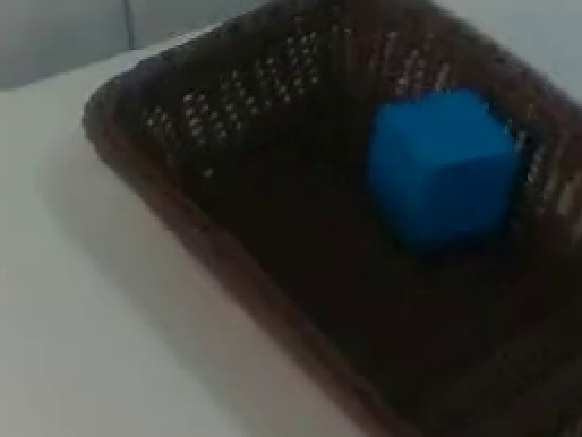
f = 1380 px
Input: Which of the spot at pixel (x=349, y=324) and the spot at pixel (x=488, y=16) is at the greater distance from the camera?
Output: spot at pixel (x=488, y=16)
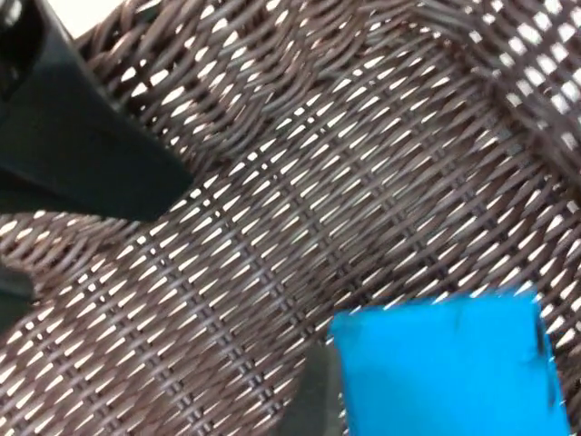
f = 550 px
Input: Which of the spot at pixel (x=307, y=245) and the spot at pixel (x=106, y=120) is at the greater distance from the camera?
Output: spot at pixel (x=307, y=245)
